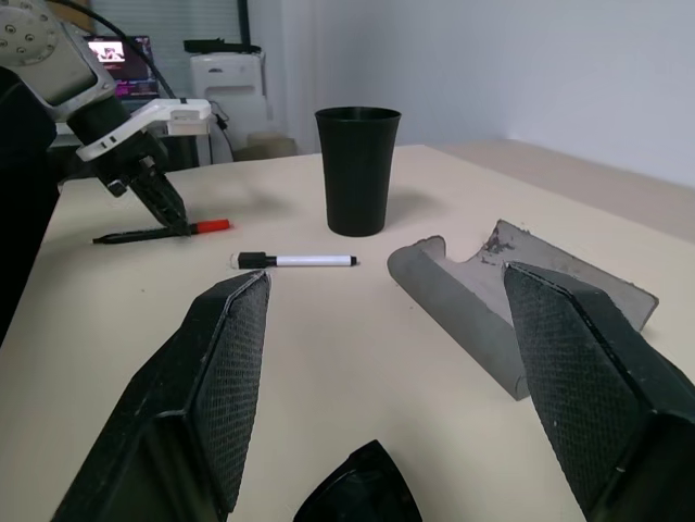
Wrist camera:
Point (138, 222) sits 45.8 centimeters from the camera.
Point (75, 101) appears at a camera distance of 34.9 centimeters.
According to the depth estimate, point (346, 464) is 18.1 centimeters from the camera.
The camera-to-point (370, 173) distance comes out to 40.3 centimeters.
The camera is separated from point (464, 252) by 39.6 centimeters.
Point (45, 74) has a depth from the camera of 33.6 centimeters.
